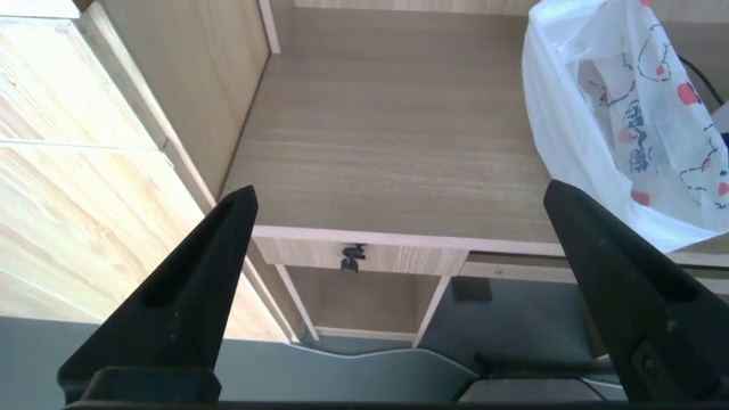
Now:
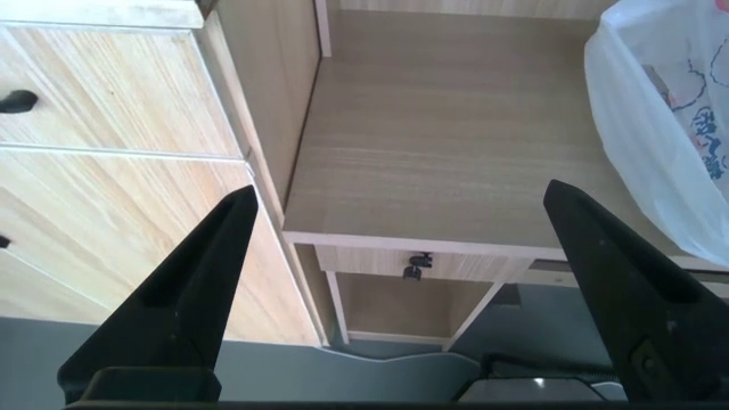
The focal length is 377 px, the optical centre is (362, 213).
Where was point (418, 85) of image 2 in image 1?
[363, 81]
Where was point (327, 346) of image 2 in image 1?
[296, 342]
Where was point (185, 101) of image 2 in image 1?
[86, 92]
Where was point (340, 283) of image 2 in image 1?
[293, 277]
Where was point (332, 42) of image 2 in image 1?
[280, 39]
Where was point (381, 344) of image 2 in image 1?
[350, 340]
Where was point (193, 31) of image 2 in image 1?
[73, 21]
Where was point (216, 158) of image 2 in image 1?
[133, 149]
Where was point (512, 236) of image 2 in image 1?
[438, 226]
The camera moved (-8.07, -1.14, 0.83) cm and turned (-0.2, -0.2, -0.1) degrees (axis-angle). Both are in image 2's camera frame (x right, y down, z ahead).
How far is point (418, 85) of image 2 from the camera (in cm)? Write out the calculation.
In image 1: (363, 81)
Lens distortion: small
Corrected for the turn = (363, 81) rotated by (0.2, 0.2, 0.1) degrees = (365, 80)
Shift in x = 365 - 418 = -53 px
Pixels from centre = 365 - 362 = 3 px
Depth = (focal length * move right - pixels from centre * move ahead) / shift = (377 * (-8.07) - 3 * 0.83) / (-53) = (-3042.39 - 2.49) / (-53) = -3044.88 / (-53) = 57.5 cm
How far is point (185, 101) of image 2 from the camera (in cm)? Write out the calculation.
In image 1: (86, 92)
Lens distortion: small
Corrected for the turn = (86, 92) rotated by (0.2, 0.2, 0.1) degrees = (88, 90)
Shift in x = 88 - 185 = -97 px
Pixels from centre = 88 - 362 = -274 px
Depth = (focal length * move right - pixels from centre * move ahead) / shift = (377 * (-8.07) - (-274) * 0.83) / (-97) = (-3042.39 - (-227.42)) / (-97) = -2814.97 / (-97) = 29.0 cm
